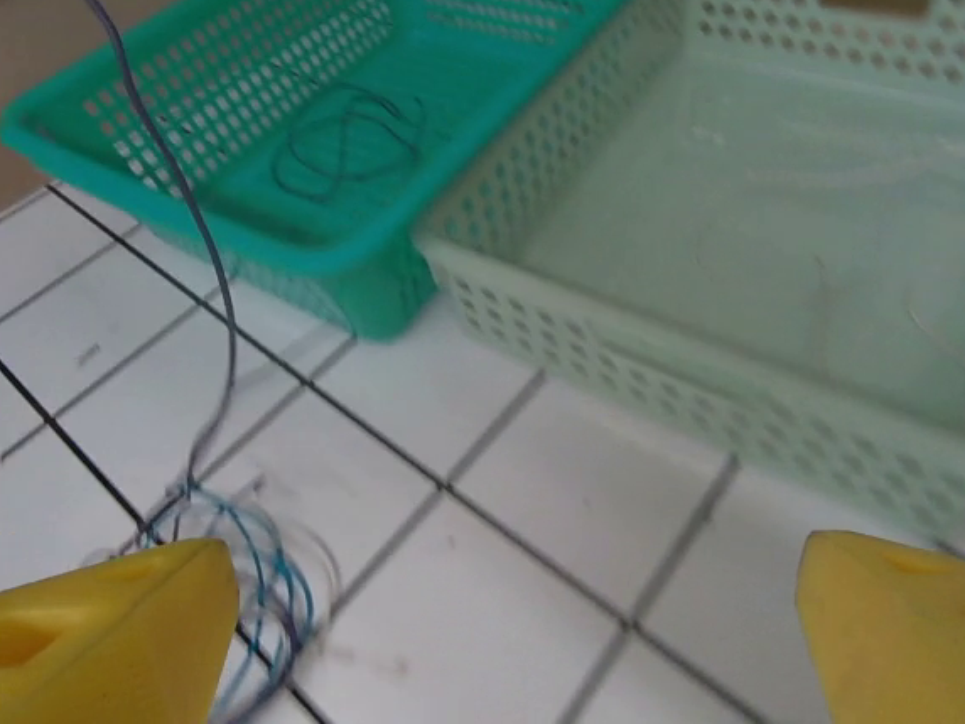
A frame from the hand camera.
**Question:** Depth of the light green basket located at <773, 243> from the viewer? A rough figure will do.
**Answer:** ~15 inches

**Question:** do i go right to grab the light green basket located at <773, 243>?
**Answer:** Yes

